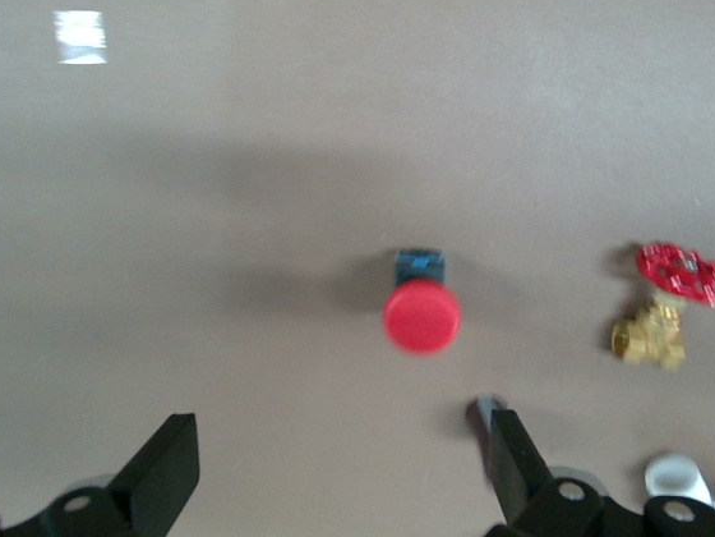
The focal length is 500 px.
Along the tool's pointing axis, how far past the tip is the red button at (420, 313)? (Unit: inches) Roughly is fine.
Roughly 3 inches ahead of the tips.

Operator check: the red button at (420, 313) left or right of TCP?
For the red button at (420, 313), it's right.

